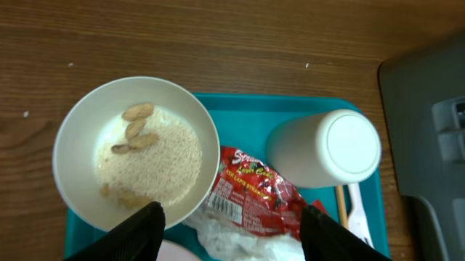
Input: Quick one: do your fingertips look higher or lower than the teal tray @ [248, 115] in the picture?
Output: lower
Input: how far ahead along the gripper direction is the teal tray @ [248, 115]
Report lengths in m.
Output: 0.163 m
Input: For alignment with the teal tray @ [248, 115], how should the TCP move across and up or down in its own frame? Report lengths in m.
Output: 0.016 m to the right, 0.024 m down
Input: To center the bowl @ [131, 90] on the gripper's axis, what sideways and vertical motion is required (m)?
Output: 0.085 m to the left, 0.015 m up
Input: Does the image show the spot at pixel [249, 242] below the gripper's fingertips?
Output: yes
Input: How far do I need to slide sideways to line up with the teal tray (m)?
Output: 0.016 m to the right
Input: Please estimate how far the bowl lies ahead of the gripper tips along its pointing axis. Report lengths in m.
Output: 0.122 m
